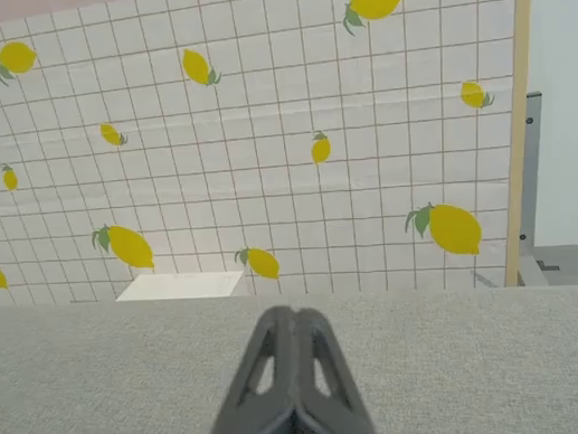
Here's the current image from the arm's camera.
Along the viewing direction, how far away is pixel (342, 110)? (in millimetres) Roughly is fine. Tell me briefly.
Looks like 863 mm.

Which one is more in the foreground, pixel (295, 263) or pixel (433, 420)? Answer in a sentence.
It looks like pixel (433, 420) is nearer.

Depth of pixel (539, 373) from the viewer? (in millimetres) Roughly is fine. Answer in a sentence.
It's roughly 310 mm from the lens.

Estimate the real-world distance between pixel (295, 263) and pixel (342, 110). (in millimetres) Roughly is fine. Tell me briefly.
Looks like 276 mm.

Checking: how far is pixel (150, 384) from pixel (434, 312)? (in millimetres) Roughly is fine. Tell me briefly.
Straight line: 201 mm.

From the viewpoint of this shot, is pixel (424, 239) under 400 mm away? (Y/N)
N

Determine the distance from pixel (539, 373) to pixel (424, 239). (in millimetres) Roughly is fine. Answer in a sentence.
The distance is about 609 mm.

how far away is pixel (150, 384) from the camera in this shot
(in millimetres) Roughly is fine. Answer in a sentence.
It's about 347 mm away.

